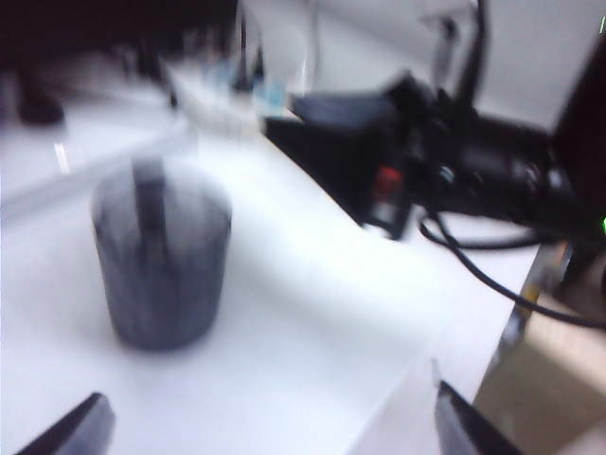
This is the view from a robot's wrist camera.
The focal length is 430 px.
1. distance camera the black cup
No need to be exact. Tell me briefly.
Roughly 9in from the viewpoint.
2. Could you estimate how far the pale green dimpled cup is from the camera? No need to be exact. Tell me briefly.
No pale green dimpled cup in view, so I can't say.
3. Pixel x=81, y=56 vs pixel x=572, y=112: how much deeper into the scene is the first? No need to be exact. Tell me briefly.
About 6in.
